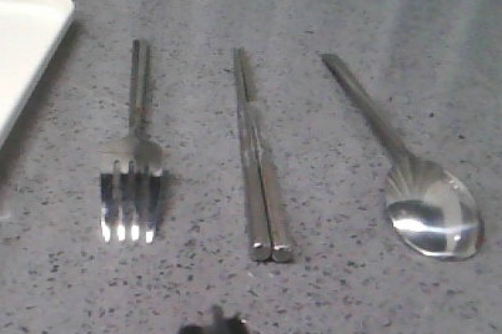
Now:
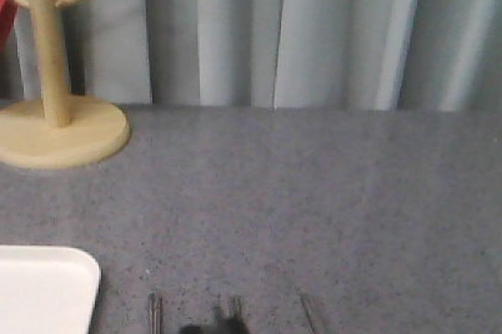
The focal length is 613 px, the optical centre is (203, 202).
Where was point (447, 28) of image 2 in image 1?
out of view
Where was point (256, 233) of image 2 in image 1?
[266, 11]
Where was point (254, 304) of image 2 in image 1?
[264, 58]
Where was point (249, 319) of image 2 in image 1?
[257, 69]
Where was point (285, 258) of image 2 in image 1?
[301, 29]
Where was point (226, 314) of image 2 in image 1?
[229, 62]
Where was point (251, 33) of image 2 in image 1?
out of view
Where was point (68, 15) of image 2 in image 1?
out of view
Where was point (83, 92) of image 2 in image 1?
out of view
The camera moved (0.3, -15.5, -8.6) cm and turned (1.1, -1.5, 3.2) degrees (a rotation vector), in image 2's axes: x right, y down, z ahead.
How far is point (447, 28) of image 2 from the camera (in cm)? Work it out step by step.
Match in image 1: out of view, so can't triangulate
Depth by eye ≈ 68.9 cm
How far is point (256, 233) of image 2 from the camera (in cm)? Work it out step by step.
Match in image 1: (266, 11)
Lens distortion: small
With the camera's turn undone = (266, 11) rotated by (-1.1, 1.5, -3.2) degrees = (271, 20)
Shift in y = 20 - 233 = -213 px
Pixels from centre = 20 - 202 = -182 px
Depth = (focal length × move down - pixels from centre × move ahead) / shift = (613 × (-15.5) - (-182) × (-8.6)) / (-213) = (-9501.5 - 1565.2) / (-213) = -11066.7 / (-213) = 52.0 cm
